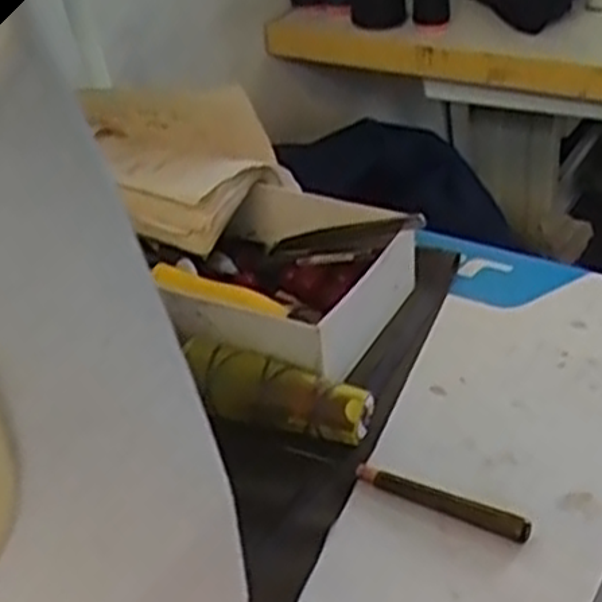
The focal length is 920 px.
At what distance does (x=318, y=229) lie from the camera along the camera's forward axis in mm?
625

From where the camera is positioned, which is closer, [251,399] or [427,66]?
[251,399]

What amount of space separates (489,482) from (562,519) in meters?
0.041

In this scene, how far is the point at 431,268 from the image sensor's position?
2.071 feet

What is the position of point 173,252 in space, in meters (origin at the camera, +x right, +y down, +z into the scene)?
(-0.084, -0.032, 0.613)

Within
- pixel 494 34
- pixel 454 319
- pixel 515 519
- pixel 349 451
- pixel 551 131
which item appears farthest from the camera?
pixel 551 131

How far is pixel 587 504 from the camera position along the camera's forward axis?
1.536ft

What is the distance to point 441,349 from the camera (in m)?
0.576

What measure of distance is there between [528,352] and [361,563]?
190 millimetres

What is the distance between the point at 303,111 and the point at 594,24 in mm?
418

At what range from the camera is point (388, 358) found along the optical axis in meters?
0.581

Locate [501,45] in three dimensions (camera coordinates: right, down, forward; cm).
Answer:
(22.1, -28.1, 100.9)

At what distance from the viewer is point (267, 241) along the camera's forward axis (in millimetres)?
664

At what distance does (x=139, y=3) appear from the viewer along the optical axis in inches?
36.13

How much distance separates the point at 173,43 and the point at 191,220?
446 millimetres

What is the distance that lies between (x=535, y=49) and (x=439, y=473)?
648mm

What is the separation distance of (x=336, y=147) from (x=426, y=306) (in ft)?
1.750

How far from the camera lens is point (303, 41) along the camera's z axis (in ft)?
3.470

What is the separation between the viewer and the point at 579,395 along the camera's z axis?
0.534 m

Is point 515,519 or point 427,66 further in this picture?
point 427,66

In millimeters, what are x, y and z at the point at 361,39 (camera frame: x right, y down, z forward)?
(69, -295, 1047)

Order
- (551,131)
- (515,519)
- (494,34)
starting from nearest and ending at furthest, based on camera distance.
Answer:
(515,519), (494,34), (551,131)

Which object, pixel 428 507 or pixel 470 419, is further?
pixel 470 419
